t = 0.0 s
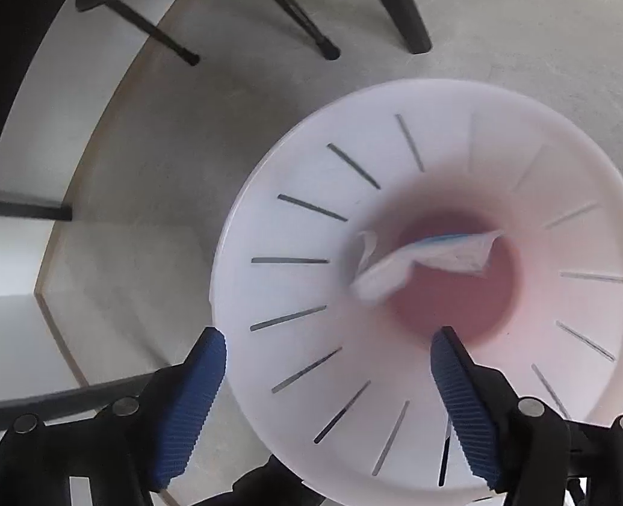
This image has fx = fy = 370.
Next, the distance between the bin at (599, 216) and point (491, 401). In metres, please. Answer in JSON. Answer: {"value_m": 0.172}
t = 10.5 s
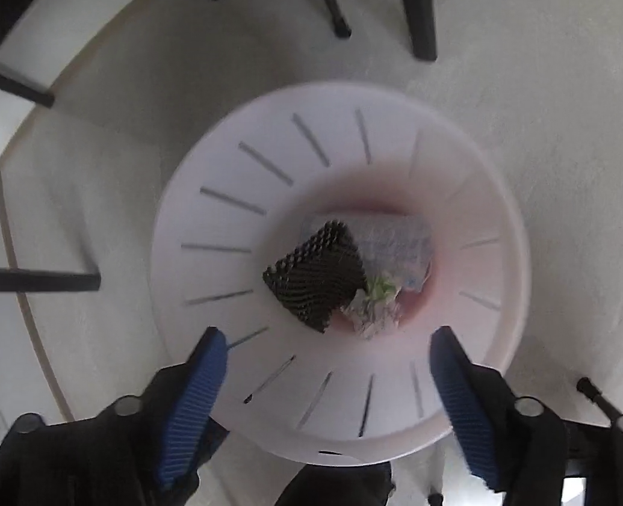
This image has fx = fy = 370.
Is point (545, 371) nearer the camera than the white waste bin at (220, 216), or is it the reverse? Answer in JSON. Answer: {"value": "white waste bin at (220, 216)"}
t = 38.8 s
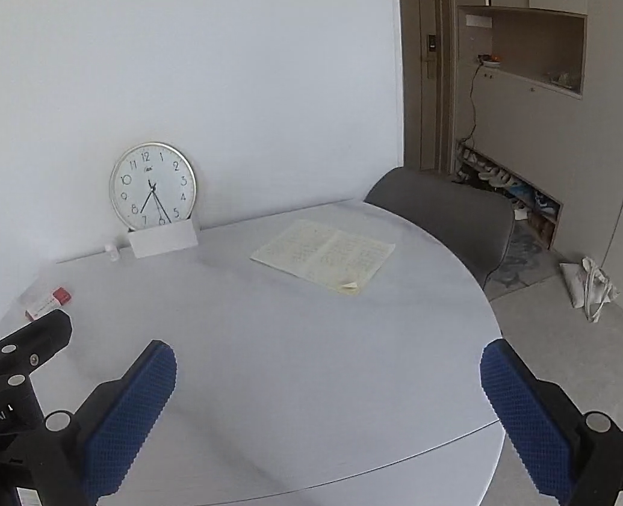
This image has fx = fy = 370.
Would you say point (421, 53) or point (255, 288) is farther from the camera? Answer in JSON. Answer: {"value": "point (421, 53)"}
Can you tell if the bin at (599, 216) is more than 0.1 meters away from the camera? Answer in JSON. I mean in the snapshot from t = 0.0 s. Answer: {"value": true}
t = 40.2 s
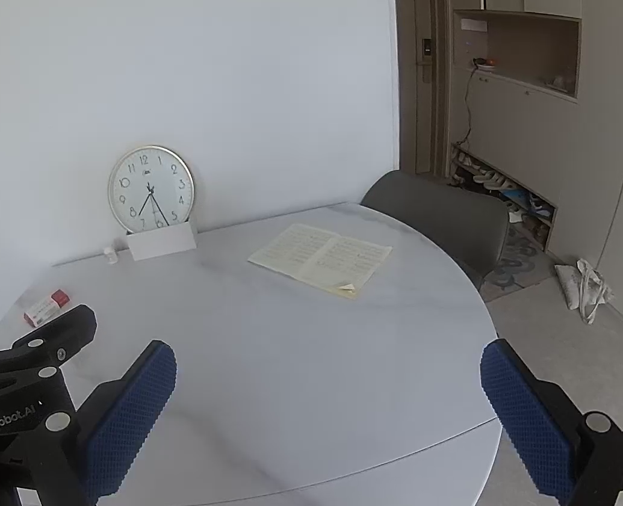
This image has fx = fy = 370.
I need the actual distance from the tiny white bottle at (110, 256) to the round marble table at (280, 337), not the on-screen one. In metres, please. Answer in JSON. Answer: {"value_m": 0.598}
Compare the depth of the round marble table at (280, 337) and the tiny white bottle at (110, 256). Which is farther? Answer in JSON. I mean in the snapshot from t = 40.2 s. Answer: {"value": "tiny white bottle"}
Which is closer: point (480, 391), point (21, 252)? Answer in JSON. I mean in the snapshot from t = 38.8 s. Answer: {"value": "point (480, 391)"}
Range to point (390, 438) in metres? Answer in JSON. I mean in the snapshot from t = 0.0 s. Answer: {"value_m": 0.241}
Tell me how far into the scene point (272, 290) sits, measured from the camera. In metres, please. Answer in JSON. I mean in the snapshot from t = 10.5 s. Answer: {"value_m": 0.386}
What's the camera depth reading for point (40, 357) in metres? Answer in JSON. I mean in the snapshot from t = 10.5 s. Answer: {"value_m": 1.042}
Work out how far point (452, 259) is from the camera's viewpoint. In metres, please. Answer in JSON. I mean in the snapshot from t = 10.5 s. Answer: {"value_m": 0.346}
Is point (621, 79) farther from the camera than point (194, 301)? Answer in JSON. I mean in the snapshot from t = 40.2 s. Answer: {"value": true}
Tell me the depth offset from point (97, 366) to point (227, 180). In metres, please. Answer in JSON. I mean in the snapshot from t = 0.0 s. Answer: {"value_m": -0.264}
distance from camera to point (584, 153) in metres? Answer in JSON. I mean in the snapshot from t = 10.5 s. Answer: {"value_m": 0.616}
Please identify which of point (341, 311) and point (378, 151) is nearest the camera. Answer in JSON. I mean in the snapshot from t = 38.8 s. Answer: {"value": "point (341, 311)"}
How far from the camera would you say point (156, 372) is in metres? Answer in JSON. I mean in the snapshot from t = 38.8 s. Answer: {"value_m": 0.107}
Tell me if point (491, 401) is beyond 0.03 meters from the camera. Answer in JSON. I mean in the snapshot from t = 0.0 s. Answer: {"value": true}
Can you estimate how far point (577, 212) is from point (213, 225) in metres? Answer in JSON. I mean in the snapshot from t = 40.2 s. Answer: {"value_m": 1.831}
